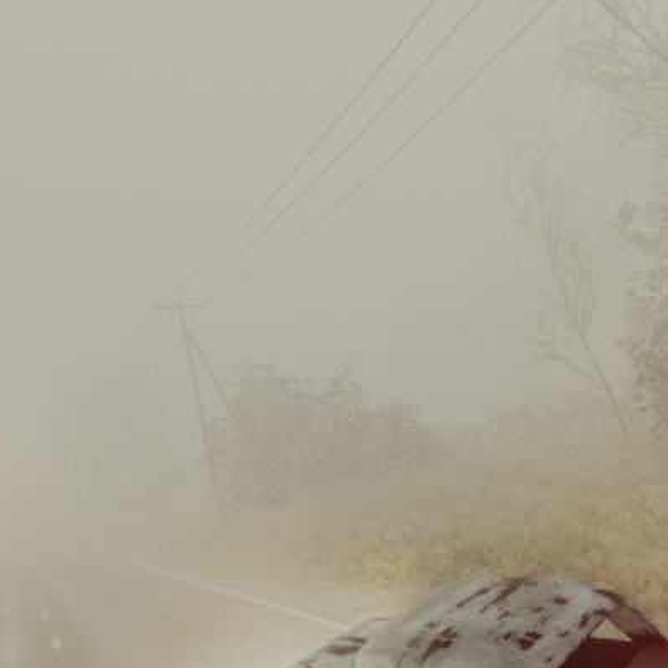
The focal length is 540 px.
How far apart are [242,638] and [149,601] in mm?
6582

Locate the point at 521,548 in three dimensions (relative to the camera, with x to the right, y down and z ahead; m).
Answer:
(2.88, 3.30, 8.35)

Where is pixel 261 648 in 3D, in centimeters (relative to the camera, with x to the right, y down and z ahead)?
(-114, 497, 864)

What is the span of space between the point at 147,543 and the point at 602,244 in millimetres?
26943

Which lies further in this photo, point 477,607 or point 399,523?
point 399,523

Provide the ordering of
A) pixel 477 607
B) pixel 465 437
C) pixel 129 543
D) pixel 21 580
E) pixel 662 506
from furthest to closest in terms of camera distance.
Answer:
pixel 129 543 > pixel 21 580 > pixel 465 437 > pixel 662 506 > pixel 477 607

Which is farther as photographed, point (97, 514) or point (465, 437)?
point (97, 514)

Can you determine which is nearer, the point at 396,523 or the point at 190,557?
the point at 396,523

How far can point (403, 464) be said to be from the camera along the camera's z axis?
24.1m

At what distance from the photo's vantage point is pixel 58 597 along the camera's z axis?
786 inches

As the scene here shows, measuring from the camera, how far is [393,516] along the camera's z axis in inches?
612

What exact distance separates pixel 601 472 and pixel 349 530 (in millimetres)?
7076

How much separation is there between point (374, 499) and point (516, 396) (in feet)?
99.5

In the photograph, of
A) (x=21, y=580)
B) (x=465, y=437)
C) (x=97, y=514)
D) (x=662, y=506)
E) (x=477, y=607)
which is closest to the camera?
(x=477, y=607)

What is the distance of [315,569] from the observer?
1305 centimetres

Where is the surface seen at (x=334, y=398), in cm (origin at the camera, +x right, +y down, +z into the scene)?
(2, 300, 2509)

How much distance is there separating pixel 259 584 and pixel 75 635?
4.58m
